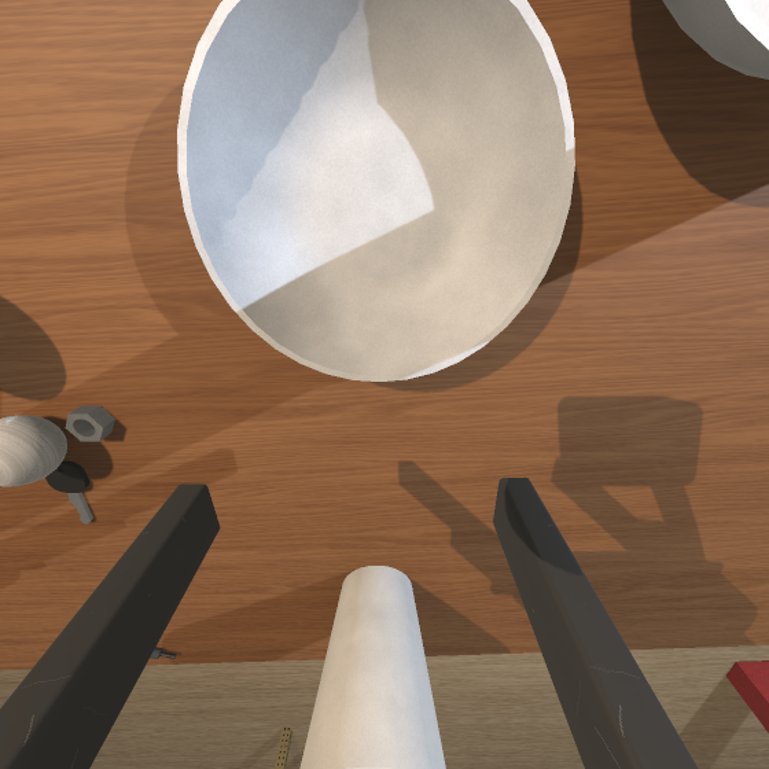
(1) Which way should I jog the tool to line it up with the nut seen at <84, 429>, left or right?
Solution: Left.
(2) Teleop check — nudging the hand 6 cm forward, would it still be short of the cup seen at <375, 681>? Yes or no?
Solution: No.
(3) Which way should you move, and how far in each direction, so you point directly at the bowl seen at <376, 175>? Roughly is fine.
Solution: 1 cm right, then 9 cm up.
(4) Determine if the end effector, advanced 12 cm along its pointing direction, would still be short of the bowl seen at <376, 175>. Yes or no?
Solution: No.
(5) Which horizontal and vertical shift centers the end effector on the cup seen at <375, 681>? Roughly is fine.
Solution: 0 cm right, then 16 cm down.
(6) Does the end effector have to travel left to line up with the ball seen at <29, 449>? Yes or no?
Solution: Yes.
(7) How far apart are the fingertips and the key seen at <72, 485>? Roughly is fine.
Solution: 24 cm.
